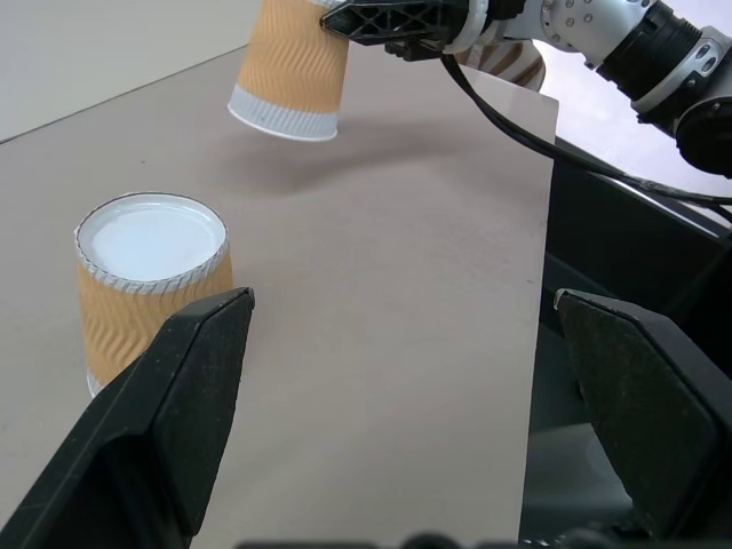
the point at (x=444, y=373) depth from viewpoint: 25.2 centimeters.
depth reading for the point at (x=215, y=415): 7.8 centimeters.
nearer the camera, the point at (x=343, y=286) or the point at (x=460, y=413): The point at (x=460, y=413).
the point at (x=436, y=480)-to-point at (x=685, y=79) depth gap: 9.4 centimeters.
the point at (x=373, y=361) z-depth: 24.7 centimeters.
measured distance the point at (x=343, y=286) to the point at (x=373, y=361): 5.7 centimeters.
